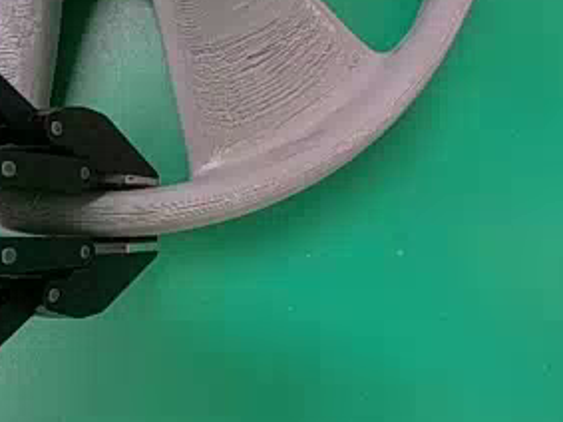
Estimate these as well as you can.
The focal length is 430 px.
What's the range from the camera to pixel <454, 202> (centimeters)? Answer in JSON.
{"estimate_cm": 24}
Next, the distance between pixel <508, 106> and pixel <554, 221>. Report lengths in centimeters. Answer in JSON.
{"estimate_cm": 8}
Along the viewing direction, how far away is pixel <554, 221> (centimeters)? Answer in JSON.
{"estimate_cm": 25}
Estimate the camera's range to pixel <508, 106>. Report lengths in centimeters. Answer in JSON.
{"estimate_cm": 24}
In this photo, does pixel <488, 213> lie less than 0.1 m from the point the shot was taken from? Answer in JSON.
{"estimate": false}
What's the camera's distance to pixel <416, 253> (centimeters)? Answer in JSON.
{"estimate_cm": 23}
